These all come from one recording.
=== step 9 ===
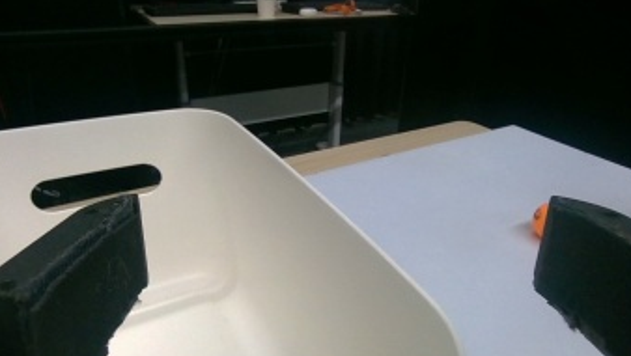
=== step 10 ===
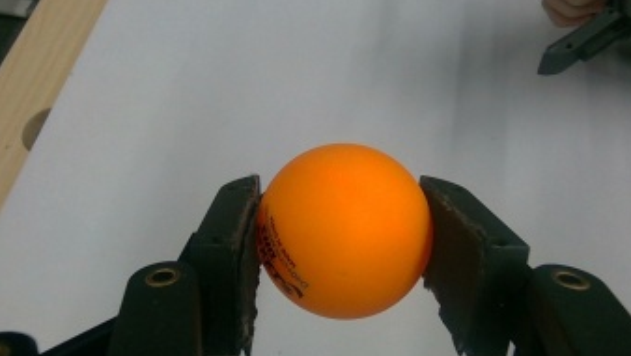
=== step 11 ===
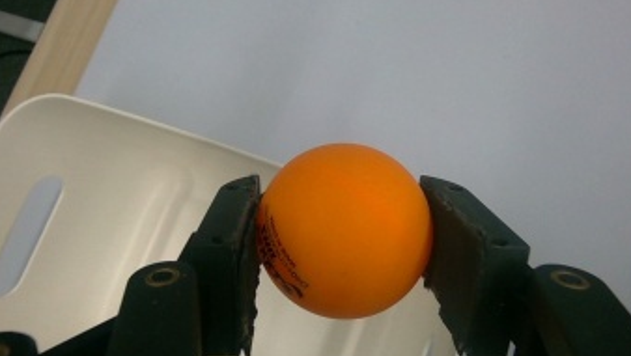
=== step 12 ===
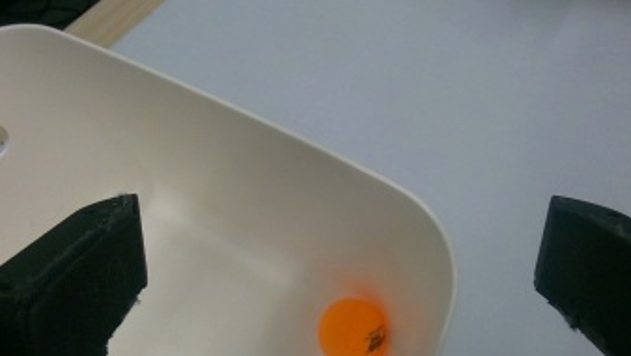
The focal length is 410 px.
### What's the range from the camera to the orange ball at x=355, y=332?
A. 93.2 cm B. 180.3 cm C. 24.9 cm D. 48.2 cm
C

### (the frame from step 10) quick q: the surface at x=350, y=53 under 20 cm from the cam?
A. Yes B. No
B

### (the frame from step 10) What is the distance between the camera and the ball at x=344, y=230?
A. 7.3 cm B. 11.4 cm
A

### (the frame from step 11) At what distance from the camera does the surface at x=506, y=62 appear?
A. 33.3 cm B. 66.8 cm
A

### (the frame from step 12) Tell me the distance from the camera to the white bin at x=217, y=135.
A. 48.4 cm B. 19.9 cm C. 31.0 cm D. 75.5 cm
B

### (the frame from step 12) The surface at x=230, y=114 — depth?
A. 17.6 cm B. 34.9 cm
A

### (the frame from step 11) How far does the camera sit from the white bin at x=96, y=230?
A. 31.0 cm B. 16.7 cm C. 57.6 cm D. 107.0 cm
A

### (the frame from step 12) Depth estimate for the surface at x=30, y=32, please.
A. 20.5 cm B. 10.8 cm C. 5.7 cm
A

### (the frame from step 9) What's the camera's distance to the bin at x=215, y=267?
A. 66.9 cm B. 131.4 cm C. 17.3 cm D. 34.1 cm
D

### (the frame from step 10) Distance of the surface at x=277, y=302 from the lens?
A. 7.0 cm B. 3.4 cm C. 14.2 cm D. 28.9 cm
D

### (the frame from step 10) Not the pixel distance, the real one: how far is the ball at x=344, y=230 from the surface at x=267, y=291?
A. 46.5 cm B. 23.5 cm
B

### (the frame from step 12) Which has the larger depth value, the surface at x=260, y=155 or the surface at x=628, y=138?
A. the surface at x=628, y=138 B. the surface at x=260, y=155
A

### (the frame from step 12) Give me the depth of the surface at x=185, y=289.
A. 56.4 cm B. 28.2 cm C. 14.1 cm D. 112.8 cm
B

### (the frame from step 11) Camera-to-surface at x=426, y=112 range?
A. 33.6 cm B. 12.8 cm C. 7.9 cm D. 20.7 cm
A

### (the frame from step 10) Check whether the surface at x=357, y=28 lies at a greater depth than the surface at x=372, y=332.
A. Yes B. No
A

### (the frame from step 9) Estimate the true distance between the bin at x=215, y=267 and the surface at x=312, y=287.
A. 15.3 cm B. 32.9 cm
A

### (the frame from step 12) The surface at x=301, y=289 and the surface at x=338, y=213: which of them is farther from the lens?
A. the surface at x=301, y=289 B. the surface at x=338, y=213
A

